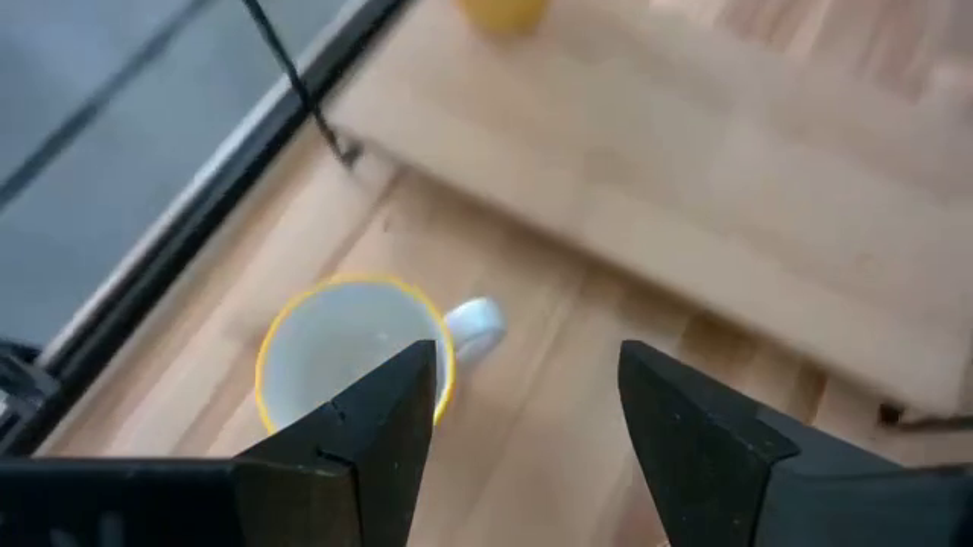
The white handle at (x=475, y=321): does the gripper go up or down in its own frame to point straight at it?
For pointing at the white handle at (x=475, y=321), the required vertical shift in gripper coordinates is down.
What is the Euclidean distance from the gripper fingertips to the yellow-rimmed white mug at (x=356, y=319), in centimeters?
The Euclidean distance from the gripper fingertips to the yellow-rimmed white mug at (x=356, y=319) is 12.9 cm.
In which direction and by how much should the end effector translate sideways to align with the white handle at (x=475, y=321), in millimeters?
The left/right displacement of the white handle at (x=475, y=321) relative to the tool tip is 17 mm to the left.
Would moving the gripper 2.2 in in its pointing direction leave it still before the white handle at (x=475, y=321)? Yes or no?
Yes.
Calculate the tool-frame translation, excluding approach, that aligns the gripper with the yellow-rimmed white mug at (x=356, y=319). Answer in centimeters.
The sideways and vertical offset from the gripper's axis to the yellow-rimmed white mug at (x=356, y=319) is 7.0 cm to the left and 3.7 cm down.
